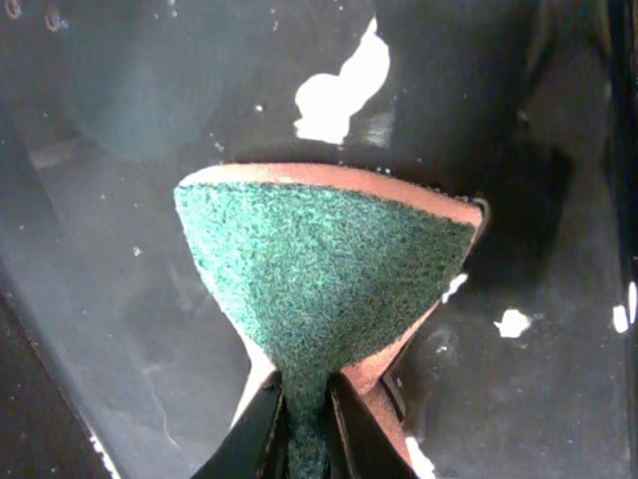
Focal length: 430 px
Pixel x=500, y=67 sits 8 cm from the camera.
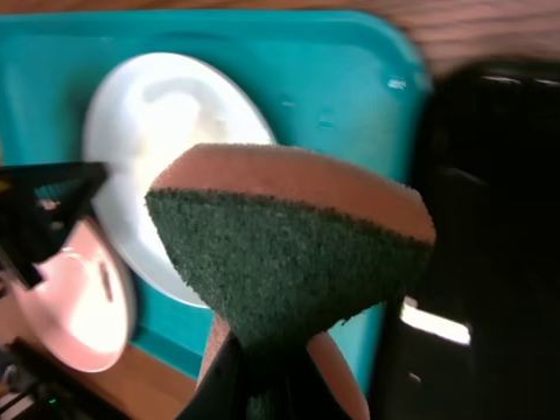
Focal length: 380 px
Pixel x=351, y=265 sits 7 cm from the camera.
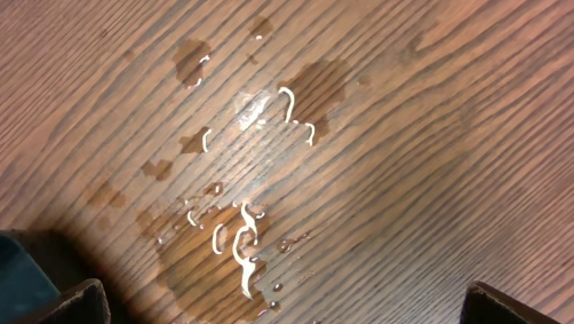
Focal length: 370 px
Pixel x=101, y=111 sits 24 cm from the camera.
